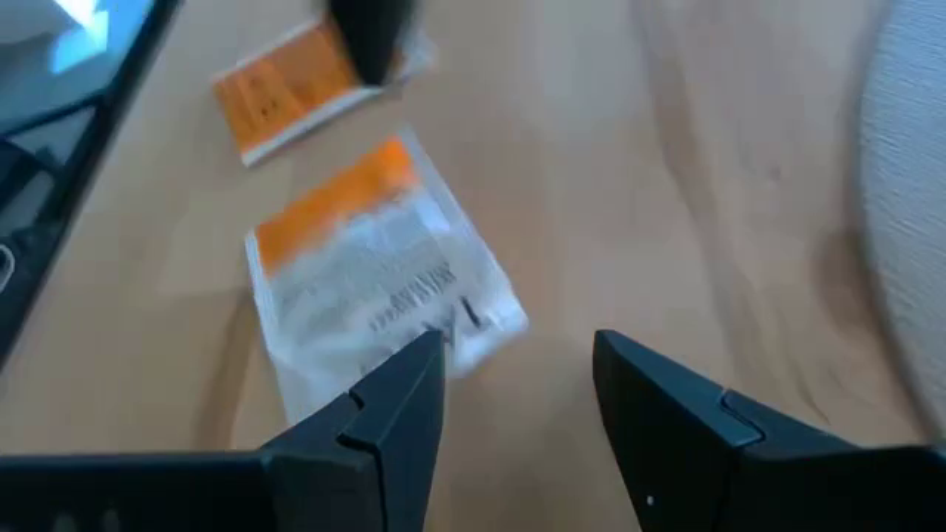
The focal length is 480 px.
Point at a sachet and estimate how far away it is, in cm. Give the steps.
Pixel: (373, 272)
Endpoints: (271, 359), (472, 225)
Size in the image = √((472 − 271)² + (359 − 225)²) = 242 px
Real size ≈ 6.7 cm
Distance from the camera = focal length × real size ÷ size in the image = 480 × 6.7 ÷ 242 = 13.3 cm
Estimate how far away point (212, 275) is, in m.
0.153
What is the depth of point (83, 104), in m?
0.223
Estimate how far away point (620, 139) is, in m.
0.139
